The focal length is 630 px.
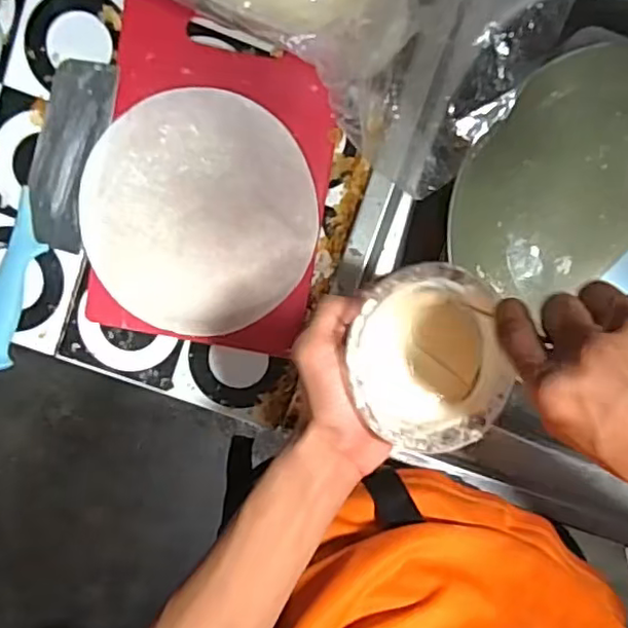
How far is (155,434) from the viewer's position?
1304 mm

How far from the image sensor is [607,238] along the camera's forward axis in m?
0.50

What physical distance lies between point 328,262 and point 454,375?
0.605ft

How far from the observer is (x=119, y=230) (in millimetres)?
546

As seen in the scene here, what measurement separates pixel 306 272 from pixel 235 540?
0.25 metres

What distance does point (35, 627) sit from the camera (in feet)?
4.33

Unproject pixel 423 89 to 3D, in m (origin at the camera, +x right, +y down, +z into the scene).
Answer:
(0.091, -0.181, 0.533)

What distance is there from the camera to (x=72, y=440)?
4.498ft

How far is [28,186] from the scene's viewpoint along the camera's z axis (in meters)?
0.56

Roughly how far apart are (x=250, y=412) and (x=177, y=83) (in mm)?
280

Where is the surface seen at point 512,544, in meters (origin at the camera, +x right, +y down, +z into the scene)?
(0.138, 0.161, 0.421)

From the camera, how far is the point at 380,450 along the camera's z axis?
390mm

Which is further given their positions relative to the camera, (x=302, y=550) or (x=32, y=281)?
(x=32, y=281)

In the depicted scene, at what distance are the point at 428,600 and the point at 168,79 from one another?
0.44 metres

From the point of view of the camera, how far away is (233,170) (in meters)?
0.54

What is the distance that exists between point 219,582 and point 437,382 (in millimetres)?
179

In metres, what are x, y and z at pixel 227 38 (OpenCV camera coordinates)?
(-0.068, -0.221, 0.544)

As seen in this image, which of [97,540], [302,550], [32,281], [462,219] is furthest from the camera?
[97,540]

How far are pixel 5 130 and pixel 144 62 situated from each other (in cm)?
12.7

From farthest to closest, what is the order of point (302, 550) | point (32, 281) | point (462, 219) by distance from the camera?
point (32, 281)
point (462, 219)
point (302, 550)

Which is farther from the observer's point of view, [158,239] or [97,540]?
[97,540]

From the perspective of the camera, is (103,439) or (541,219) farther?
(103,439)

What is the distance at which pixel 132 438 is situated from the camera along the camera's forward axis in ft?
4.32
